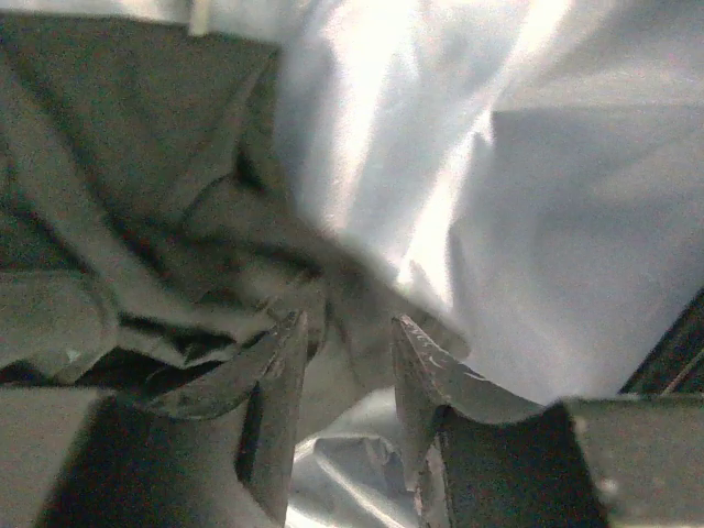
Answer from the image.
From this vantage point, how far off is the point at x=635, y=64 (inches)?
6.5
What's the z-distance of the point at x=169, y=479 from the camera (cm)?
5.4
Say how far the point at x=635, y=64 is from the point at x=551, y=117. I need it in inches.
1.4
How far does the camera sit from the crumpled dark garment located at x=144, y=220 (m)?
0.188
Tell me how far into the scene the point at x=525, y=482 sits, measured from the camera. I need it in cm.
5.1
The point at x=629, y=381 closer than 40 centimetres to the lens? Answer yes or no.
Yes.
